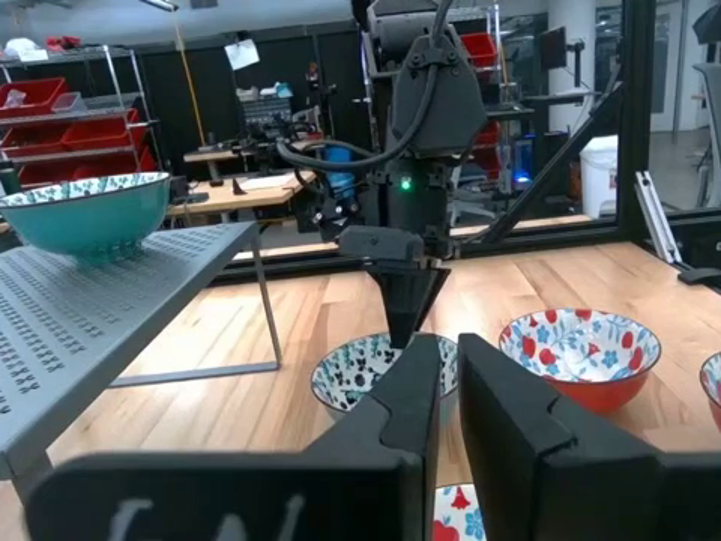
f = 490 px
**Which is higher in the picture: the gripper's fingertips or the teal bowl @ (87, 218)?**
The teal bowl @ (87, 218).

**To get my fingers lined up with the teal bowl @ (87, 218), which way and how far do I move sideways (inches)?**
Left by 9.1 inches.

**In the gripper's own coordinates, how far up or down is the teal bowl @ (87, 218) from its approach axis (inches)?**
Down by 0.8 inches.

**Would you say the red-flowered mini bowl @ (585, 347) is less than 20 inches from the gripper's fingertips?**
Yes.

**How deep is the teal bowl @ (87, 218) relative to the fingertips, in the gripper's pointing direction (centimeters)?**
22.9 centimeters.

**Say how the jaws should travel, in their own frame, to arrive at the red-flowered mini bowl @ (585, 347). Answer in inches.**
Right by 5.7 inches; down by 5.9 inches; forward by 11.2 inches.

